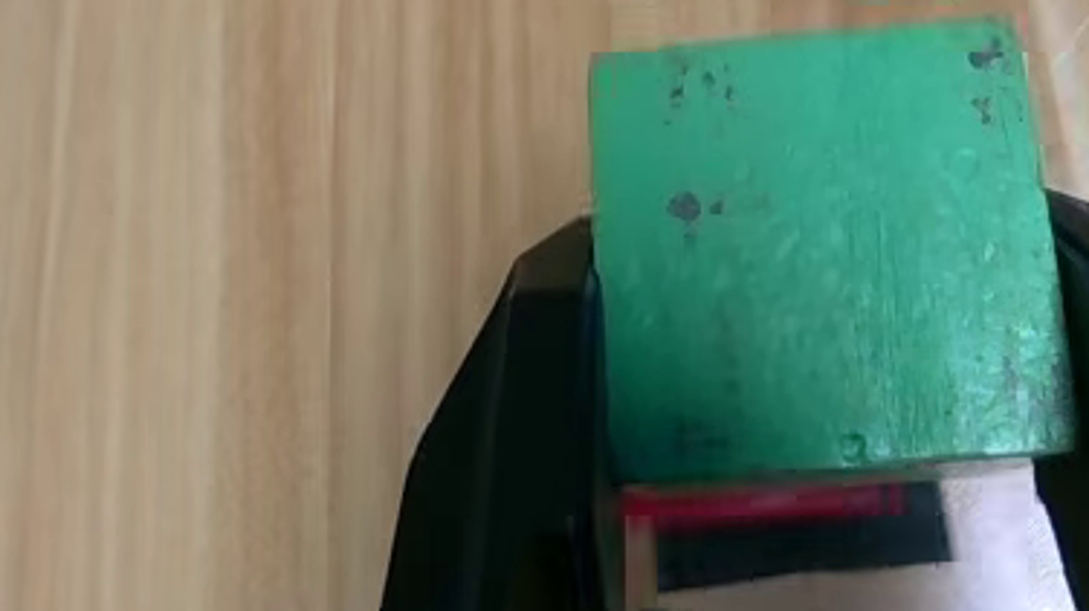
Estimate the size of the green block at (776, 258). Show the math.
Physical span: about 4.0 cm
Edge pixels: (596, 274), (1049, 236)
Span in pixels = sqrt((1049 - 596)^2 + (274 - 236)^2) = 455 px
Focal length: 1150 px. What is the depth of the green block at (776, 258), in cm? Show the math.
Distance = focal length * physical span / span in pixels = 1150 * 4.0 / 455 = 10.1 cm
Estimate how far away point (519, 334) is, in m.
0.099
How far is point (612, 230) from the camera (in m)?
0.104
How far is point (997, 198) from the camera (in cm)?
10.2
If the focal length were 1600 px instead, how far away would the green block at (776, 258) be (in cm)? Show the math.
Distance = focal length * physical span / span in pixels = 1600 * 4.0 / 455 = 14.1 cm
